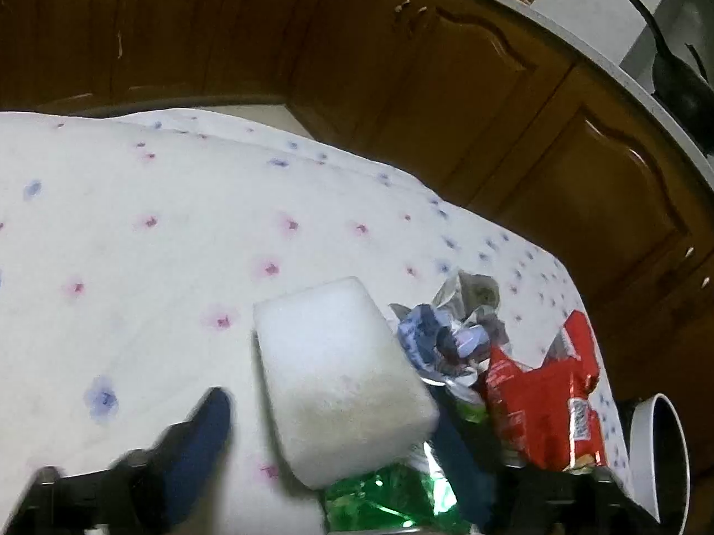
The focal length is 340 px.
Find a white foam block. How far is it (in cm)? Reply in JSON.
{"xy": [351, 405], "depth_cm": 10.6}
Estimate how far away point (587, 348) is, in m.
0.118
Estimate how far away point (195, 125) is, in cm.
33.8
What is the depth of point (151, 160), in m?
0.199
